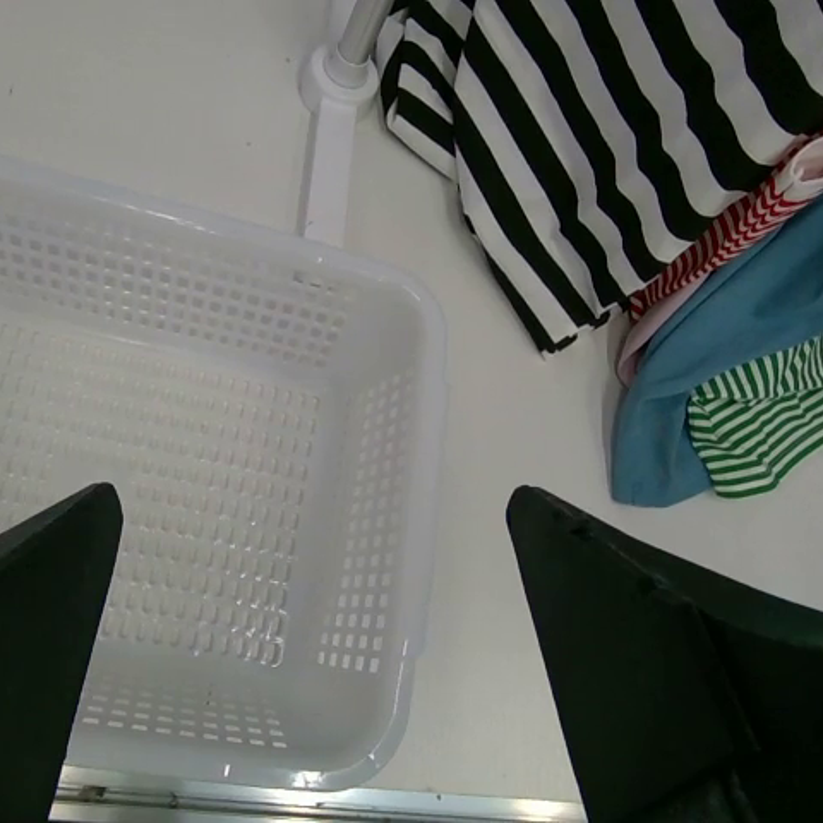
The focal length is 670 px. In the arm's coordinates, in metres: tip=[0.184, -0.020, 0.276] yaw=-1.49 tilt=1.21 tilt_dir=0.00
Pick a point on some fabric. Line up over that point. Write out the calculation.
Fabric: at (594, 127)
Spot straight below the gripper: (218, 593)
Error right in the image ≈ 0.222 m
Error up in the image ≈ 0.304 m
Image right, in the arm's axes = (cos(yaw), sin(yaw)) = (cos(-1.49), sin(-1.49)) = (0.081, -0.997)
Image up, in the arm's axes = (-sin(yaw), cos(yaw)) = (0.997, 0.081)
Move = error right × image right + error up × image up = 0.222 × (0.081, -0.997) + 0.304 × (0.997, 0.081) = (0.321, -0.197) m
Goal = tip + move = (0.184, -0.020) + (0.321, -0.197) = (0.505, -0.217) m
Distance to move = √(0.321² + (-0.197)²) = 0.377 m
Lined up before moving (within 0.02 m)? 0.377 ≥ 0.02, so no
